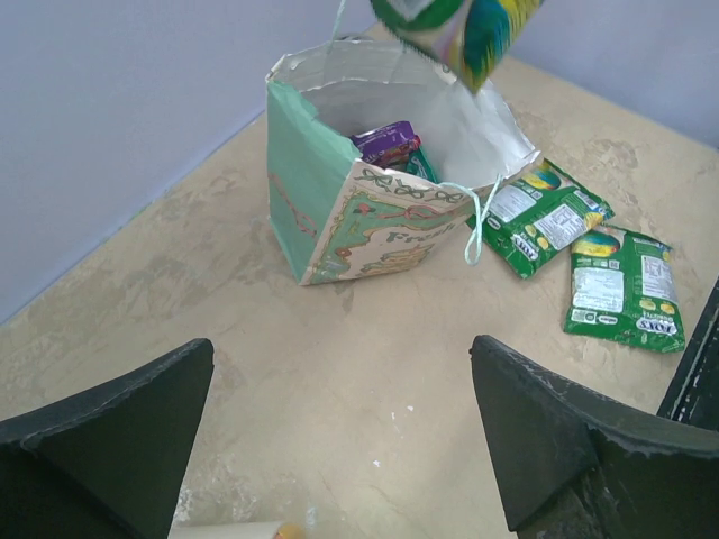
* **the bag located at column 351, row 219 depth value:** 43.0 cm
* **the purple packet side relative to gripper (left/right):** right
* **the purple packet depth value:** 46.1 cm
